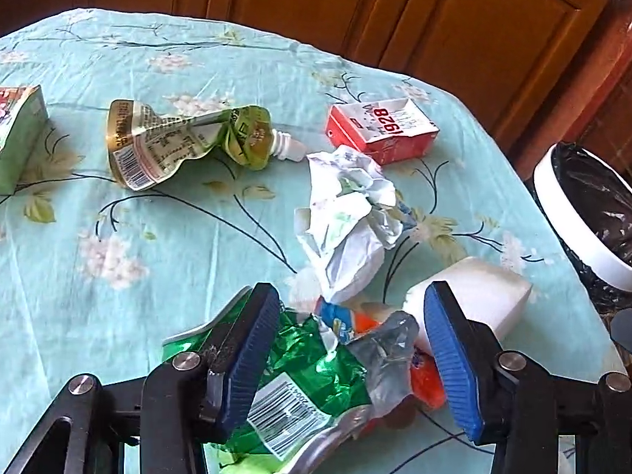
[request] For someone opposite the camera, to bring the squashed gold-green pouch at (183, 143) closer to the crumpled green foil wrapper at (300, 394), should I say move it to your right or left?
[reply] left
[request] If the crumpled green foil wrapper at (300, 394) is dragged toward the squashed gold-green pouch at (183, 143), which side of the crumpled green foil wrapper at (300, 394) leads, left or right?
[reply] left
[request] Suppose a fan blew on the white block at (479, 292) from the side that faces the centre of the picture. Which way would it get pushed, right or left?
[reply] right
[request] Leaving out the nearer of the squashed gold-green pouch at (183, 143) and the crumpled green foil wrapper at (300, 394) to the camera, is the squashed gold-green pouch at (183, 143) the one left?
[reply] yes
